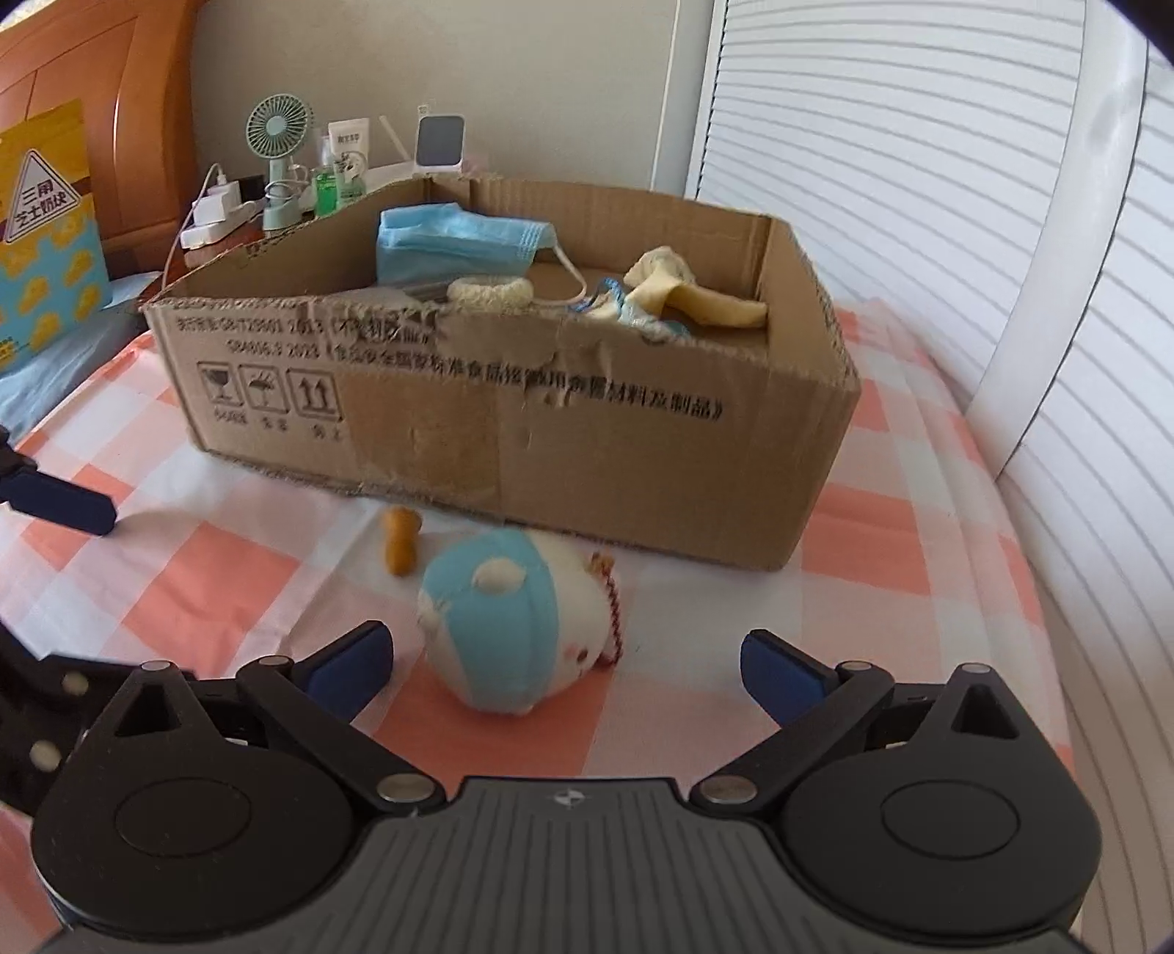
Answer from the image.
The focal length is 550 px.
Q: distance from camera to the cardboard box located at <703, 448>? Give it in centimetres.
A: Estimated at 15 cm.
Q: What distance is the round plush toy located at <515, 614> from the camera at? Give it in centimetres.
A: Around 12 cm.
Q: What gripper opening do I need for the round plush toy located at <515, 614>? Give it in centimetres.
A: My estimate is 5 cm.
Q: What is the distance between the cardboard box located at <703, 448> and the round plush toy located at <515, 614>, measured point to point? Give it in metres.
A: ~0.07 m
